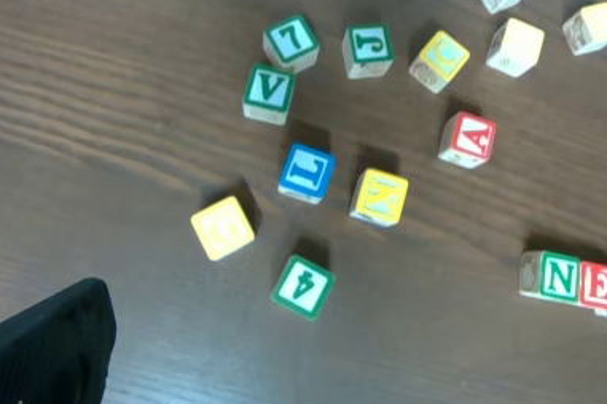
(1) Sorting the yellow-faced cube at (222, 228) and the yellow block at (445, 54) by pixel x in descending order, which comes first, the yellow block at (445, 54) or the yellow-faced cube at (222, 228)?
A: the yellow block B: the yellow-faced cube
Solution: A
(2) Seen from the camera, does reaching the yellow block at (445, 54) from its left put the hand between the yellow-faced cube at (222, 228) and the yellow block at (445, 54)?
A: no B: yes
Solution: B
